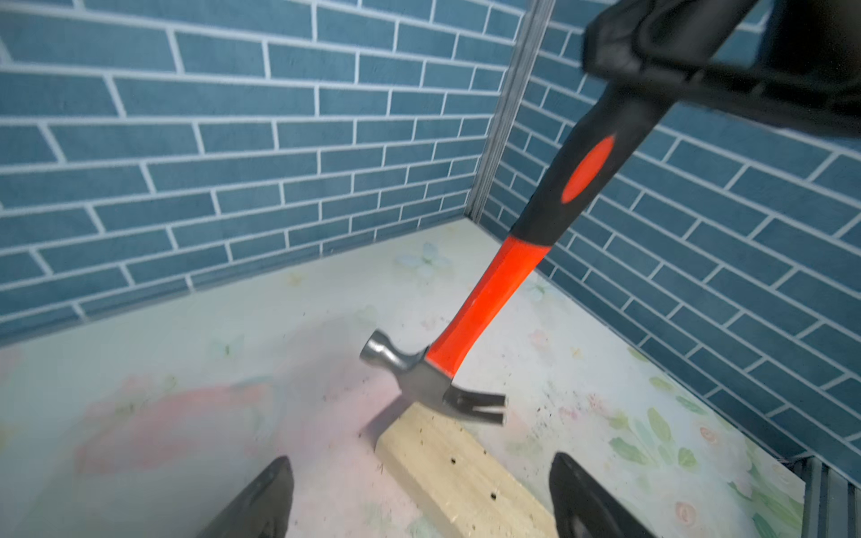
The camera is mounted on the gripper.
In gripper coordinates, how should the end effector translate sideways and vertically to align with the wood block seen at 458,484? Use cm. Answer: right: 3.8 cm, down: 21.1 cm
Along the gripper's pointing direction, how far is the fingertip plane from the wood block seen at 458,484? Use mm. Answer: 123 mm
